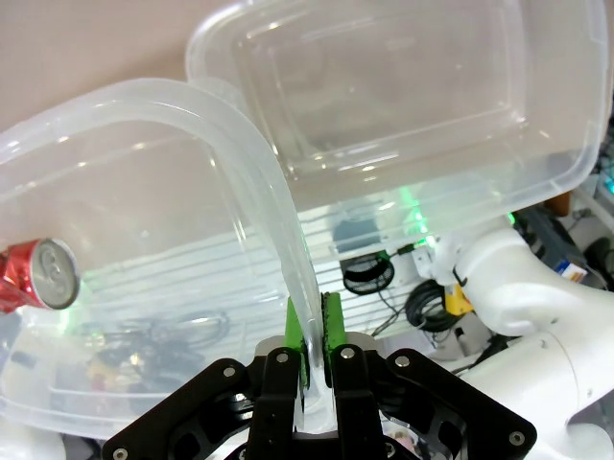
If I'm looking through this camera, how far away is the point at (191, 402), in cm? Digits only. 8.8
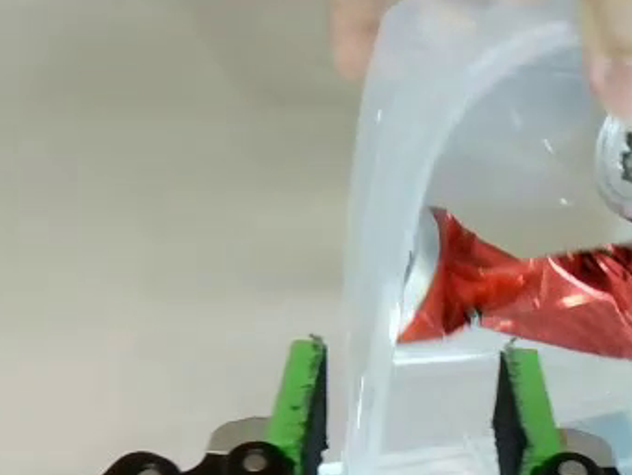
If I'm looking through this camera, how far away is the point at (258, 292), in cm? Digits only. 39.1
